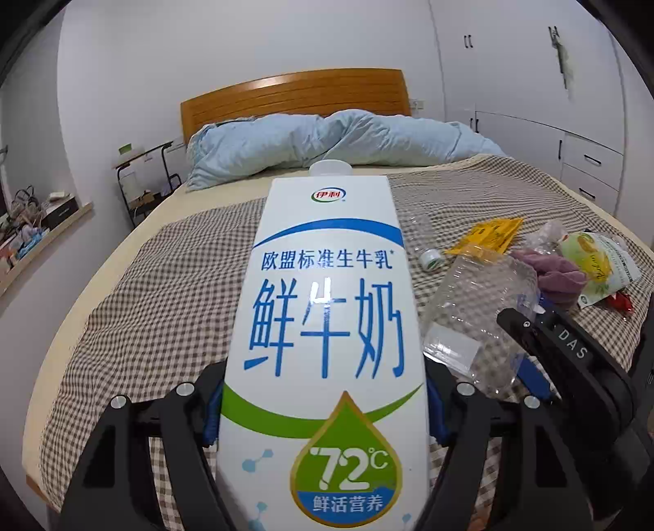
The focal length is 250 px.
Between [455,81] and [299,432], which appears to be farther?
[455,81]

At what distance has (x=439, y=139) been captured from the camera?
85.3 centimetres

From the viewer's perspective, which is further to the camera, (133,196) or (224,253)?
(133,196)

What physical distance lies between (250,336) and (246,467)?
0.163 feet

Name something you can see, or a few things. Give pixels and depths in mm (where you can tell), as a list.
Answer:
- checked bed sheet (164, 286): 429 mm
- purple cloth (556, 274)
- blue duvet (327, 139): 929 mm
- yellow packet (491, 235)
- red wrapper (619, 302)
- green-yellow wrapper (597, 262)

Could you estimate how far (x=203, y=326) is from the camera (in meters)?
0.332

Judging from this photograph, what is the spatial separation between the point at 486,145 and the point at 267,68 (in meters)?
1.623

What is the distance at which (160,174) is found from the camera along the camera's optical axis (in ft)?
4.707

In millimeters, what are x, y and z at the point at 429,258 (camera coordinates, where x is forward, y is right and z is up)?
(384, 172, 29)

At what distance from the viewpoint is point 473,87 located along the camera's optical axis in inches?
52.20

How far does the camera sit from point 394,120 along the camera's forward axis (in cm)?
88.6

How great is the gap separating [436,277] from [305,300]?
1.065 feet

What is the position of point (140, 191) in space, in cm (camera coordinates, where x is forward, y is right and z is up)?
(131.4, -126.1, 57.7)

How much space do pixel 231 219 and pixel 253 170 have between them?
0.484m

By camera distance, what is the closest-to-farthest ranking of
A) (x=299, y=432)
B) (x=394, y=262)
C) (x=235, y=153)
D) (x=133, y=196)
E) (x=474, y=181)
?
(x=299, y=432) < (x=394, y=262) < (x=474, y=181) < (x=235, y=153) < (x=133, y=196)

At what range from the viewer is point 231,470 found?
2.40 inches

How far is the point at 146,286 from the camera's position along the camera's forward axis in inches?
17.03

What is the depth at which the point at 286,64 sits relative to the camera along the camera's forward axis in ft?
4.608
